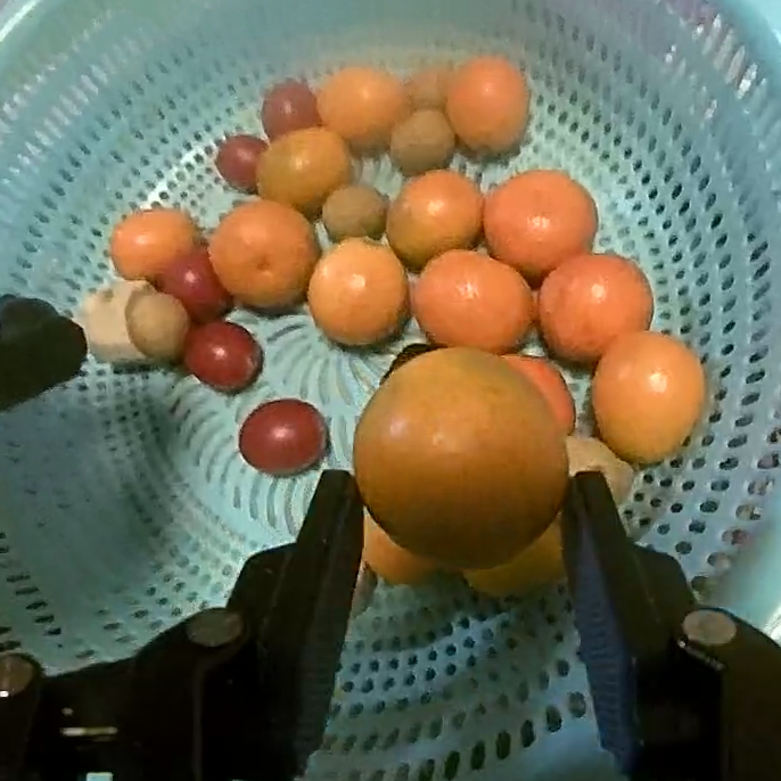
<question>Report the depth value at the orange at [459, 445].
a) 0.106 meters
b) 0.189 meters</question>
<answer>a</answer>
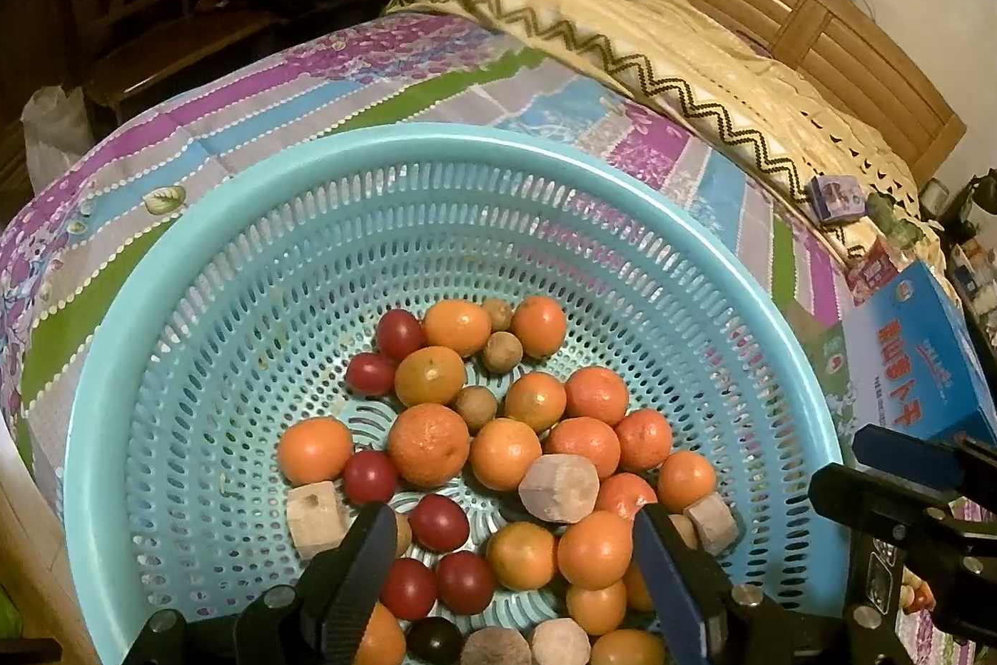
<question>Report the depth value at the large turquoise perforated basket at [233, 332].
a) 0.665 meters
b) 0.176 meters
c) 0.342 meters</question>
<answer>b</answer>
